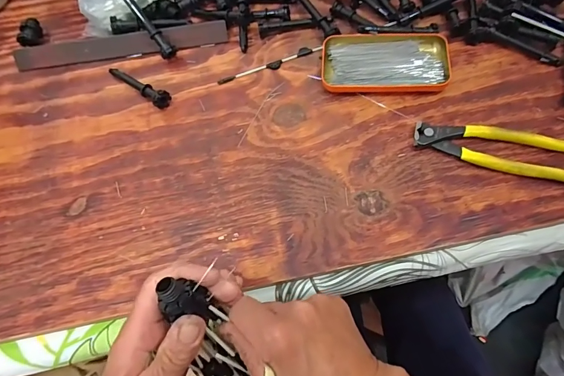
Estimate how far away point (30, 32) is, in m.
0.47
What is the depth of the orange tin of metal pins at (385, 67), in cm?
43.6
